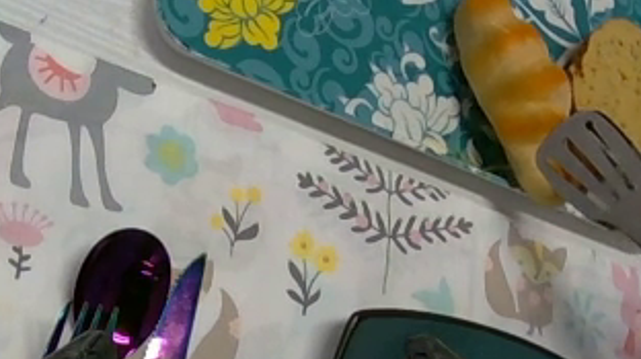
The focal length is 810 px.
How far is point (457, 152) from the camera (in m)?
0.459
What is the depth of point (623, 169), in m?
0.405
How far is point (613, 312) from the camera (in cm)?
50.9
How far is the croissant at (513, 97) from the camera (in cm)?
46.4
